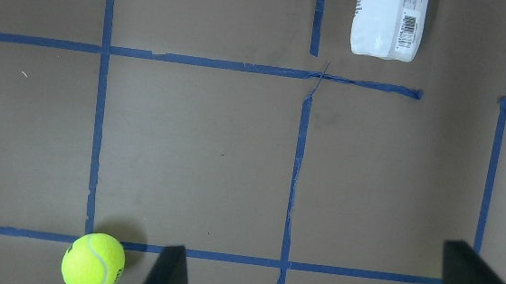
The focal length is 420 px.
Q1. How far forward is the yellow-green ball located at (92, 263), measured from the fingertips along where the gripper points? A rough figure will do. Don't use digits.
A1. twenty-nine centimetres

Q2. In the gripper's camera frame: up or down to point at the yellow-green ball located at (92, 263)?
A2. down

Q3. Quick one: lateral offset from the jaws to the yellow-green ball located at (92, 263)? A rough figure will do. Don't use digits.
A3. twenty-two centimetres to the left

